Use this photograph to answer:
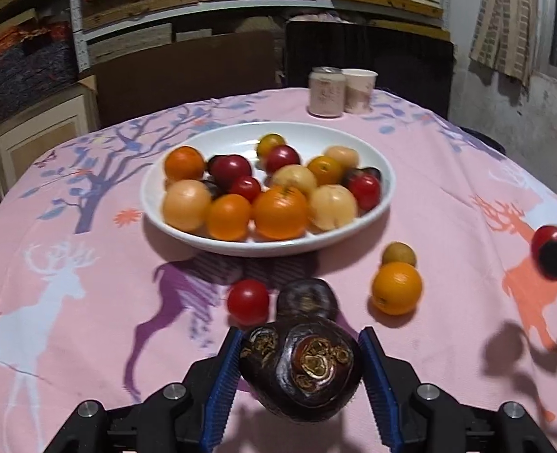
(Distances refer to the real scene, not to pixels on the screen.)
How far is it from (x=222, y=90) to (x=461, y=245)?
4.181ft

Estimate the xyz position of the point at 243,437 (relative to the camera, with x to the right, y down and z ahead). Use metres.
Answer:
(-0.021, 0.113, 0.132)

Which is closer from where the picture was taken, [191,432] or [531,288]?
[191,432]

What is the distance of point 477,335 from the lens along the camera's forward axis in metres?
0.168

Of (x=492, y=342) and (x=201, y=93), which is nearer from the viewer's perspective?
(x=492, y=342)

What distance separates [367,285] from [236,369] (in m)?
0.143

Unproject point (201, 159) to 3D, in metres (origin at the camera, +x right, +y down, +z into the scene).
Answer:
(-0.081, -0.070, 0.301)

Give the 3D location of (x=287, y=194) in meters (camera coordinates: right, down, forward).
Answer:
(0.007, -0.024, 0.231)

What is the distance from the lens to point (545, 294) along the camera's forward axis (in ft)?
0.620

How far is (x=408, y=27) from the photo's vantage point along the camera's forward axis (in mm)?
1222

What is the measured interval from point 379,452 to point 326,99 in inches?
20.34

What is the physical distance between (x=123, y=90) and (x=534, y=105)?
6.311 feet

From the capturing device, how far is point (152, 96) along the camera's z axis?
1167 mm

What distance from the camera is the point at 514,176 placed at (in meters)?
0.343

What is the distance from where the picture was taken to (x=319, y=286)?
19.1 centimetres

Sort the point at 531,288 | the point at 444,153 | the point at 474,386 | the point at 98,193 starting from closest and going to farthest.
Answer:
the point at 474,386
the point at 531,288
the point at 98,193
the point at 444,153

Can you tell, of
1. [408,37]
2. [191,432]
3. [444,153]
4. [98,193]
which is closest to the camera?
[191,432]

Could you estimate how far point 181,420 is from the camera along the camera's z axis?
0.064m

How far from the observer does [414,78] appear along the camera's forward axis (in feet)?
4.488

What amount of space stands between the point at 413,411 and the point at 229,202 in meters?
0.196

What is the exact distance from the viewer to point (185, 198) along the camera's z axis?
0.752 feet

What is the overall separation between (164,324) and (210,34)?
1.385 metres

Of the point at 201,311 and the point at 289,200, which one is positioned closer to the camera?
the point at 201,311
